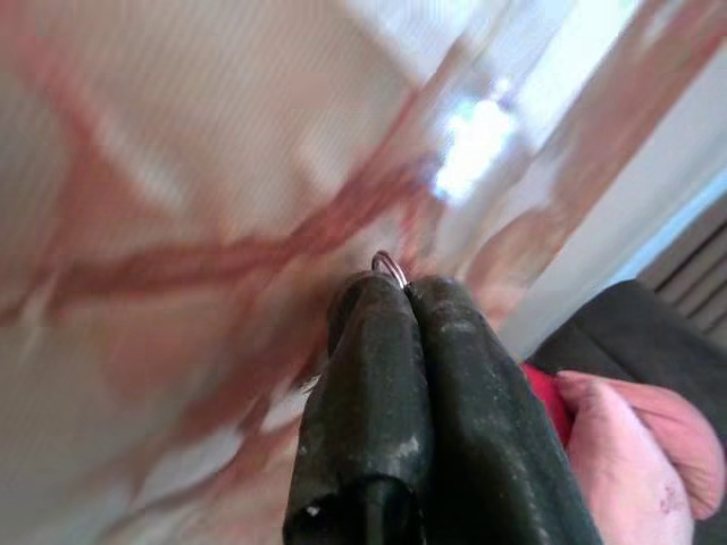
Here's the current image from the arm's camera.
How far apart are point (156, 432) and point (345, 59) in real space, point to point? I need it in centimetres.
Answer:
8.3 cm
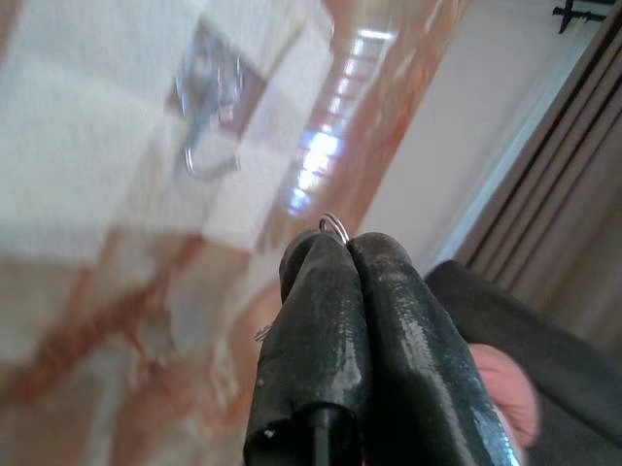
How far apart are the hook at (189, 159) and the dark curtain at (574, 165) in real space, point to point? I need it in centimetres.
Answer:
131.8 cm
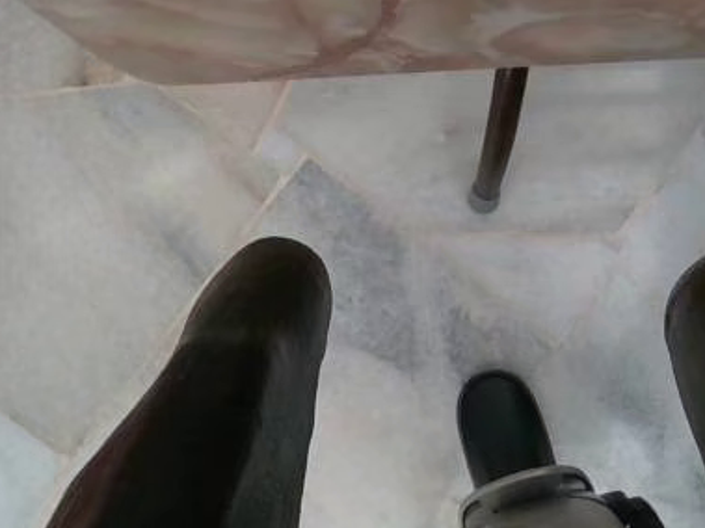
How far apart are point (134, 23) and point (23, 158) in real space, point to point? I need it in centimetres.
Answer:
44.8 cm
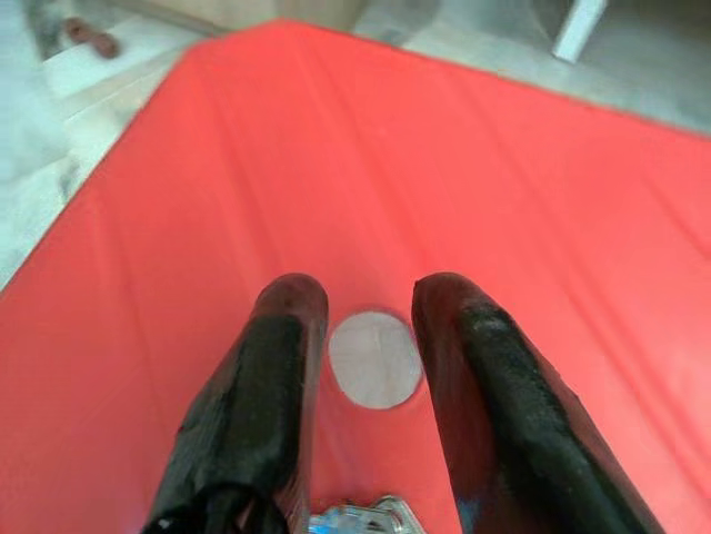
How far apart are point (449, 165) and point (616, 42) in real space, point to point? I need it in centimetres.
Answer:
83.2 cm
